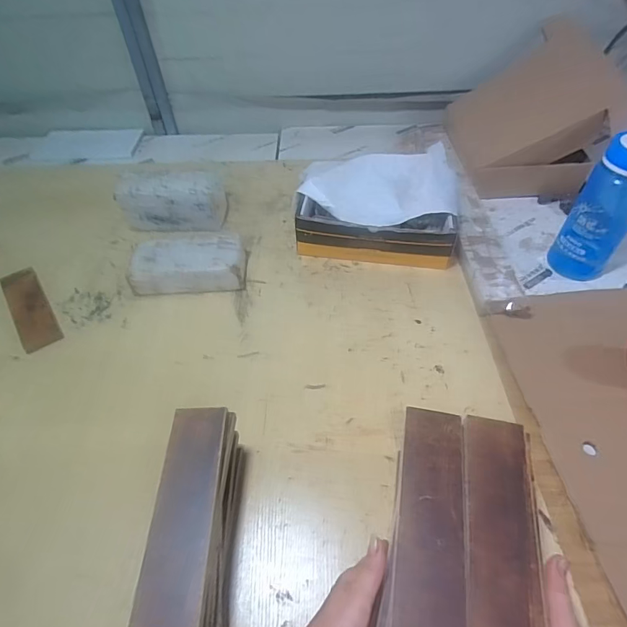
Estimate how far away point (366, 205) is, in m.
0.784
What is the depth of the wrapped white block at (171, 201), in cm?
89.5
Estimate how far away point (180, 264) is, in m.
0.753
